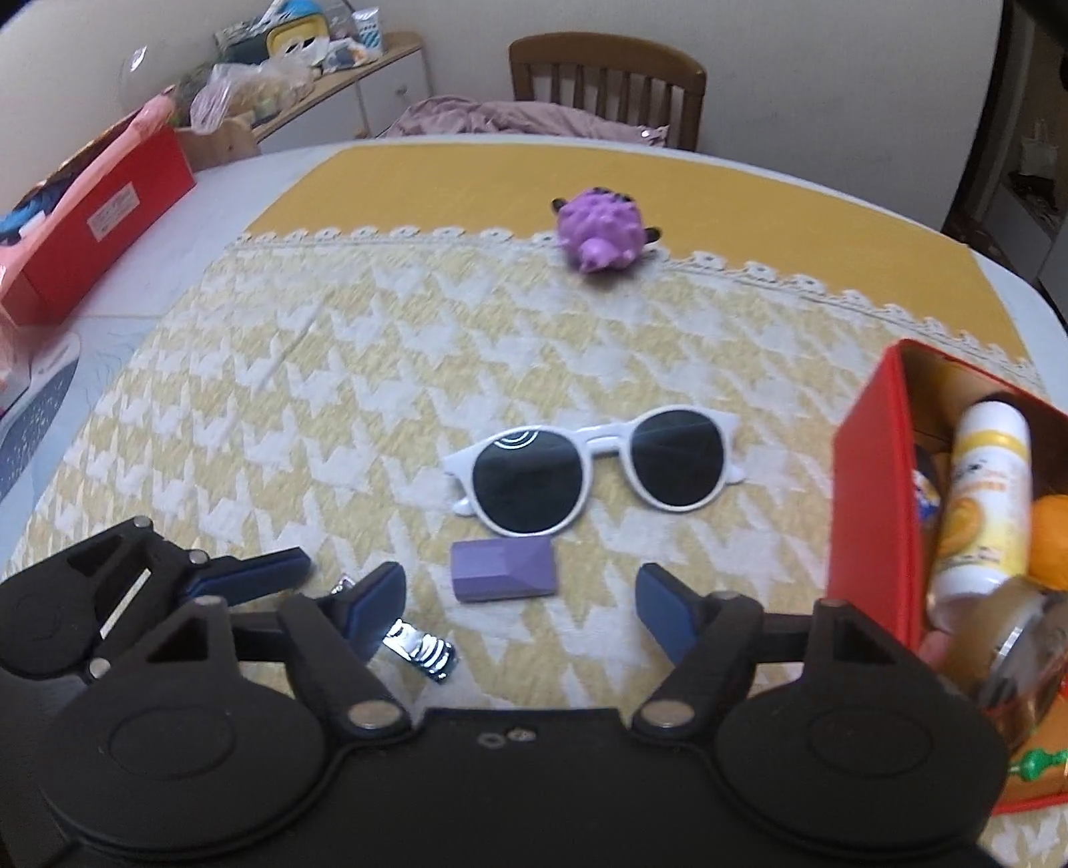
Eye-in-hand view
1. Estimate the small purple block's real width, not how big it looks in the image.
Roughly 2.2 centimeters.
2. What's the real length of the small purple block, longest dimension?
Roughly 3.8 centimeters.
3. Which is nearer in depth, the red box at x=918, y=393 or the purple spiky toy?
The red box.
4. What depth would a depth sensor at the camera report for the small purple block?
Roughly 17.5 centimeters.
